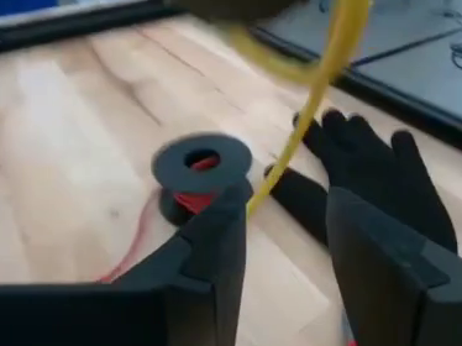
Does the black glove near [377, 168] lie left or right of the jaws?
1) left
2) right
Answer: 2
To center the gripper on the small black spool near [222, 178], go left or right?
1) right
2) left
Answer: 2
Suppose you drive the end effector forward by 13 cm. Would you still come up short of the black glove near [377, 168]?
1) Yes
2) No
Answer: 1
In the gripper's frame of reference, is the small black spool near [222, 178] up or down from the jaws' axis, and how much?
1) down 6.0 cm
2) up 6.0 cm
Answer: 1
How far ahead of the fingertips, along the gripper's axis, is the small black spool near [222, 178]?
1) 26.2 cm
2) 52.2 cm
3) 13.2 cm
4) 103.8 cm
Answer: 3
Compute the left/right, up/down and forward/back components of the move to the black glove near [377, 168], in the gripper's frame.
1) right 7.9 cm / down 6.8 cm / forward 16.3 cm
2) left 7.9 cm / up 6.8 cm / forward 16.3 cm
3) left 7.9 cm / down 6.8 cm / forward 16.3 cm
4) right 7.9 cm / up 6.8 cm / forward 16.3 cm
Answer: 1
